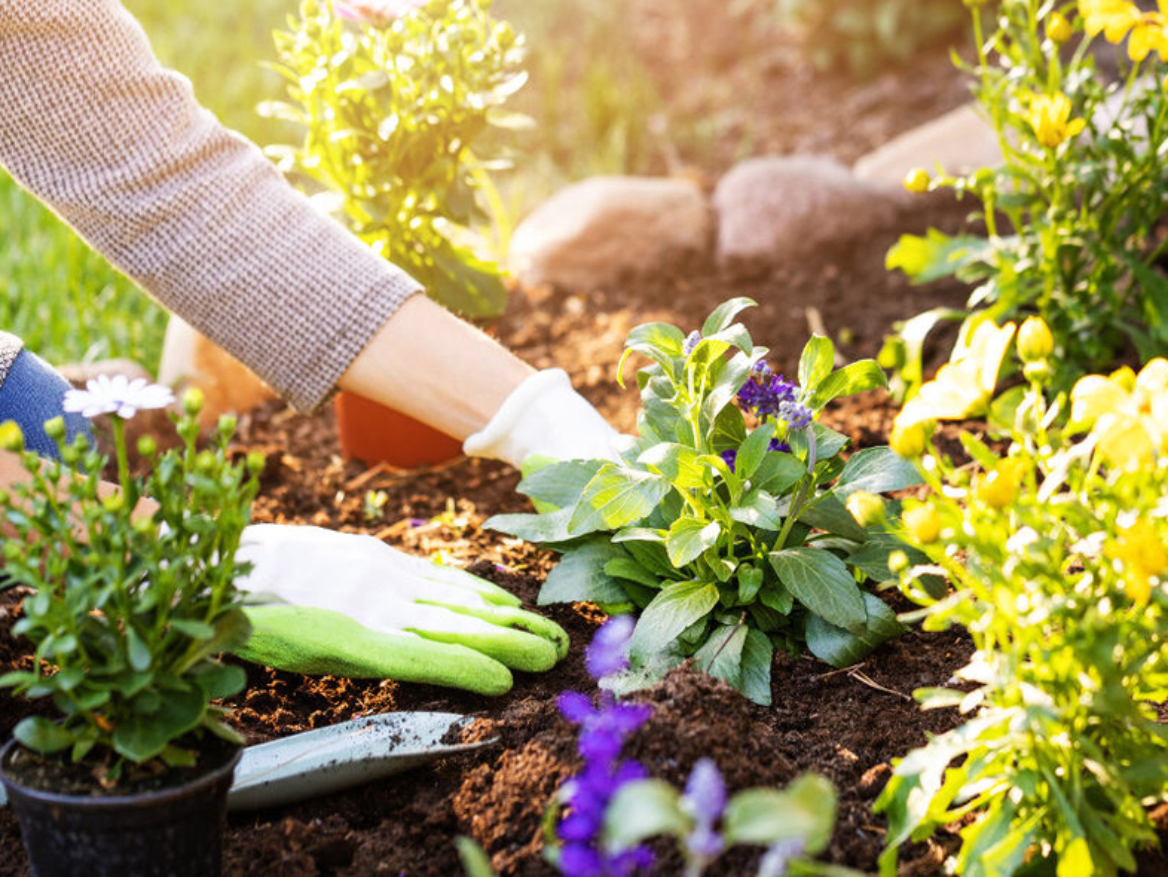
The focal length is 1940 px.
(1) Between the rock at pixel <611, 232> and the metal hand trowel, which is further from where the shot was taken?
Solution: The rock.
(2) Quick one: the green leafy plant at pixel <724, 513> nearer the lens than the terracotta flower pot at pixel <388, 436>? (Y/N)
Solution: Y.
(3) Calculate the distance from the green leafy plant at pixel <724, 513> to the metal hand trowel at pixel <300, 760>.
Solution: 24.7 centimeters.
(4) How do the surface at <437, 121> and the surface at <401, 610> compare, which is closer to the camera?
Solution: The surface at <401, 610>.
